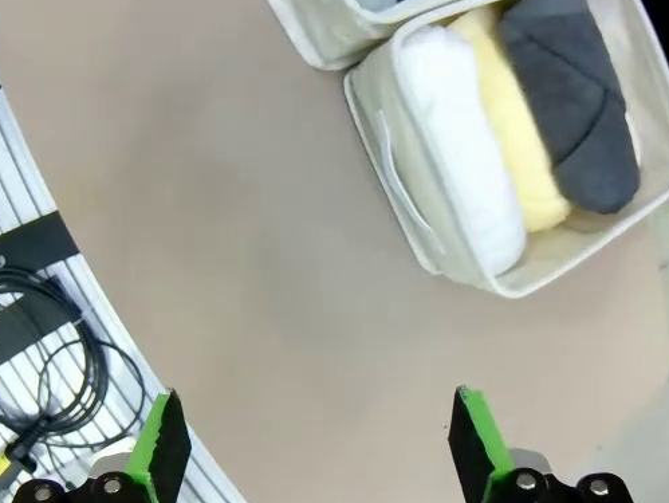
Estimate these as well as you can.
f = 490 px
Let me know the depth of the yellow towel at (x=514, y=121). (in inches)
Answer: Approx. 15.5 inches
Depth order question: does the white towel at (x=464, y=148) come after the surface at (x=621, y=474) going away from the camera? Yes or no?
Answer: No
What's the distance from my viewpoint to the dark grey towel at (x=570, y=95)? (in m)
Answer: Approx. 0.352 metres
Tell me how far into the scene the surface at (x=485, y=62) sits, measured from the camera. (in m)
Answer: Approx. 0.379 metres
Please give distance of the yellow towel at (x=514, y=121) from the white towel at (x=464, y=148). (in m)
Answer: Approx. 0.066 metres
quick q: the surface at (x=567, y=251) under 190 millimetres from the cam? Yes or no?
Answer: No
